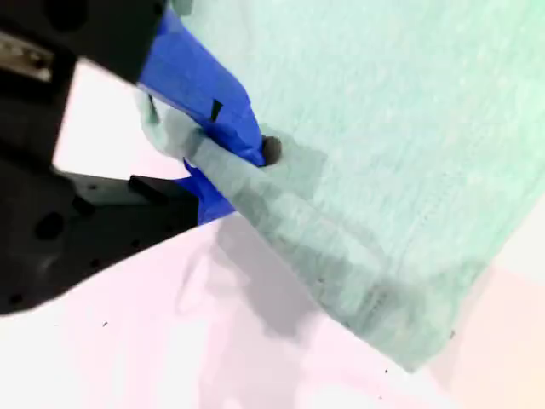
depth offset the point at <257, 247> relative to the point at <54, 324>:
-8.9 cm
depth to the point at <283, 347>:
12.1 cm
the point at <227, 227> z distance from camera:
14.1 cm
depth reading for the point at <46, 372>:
22.0 cm
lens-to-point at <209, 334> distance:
14.1 cm
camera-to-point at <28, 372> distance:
23.3 cm
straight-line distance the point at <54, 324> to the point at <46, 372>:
3.2 cm
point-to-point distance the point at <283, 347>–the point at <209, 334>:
3.7 cm
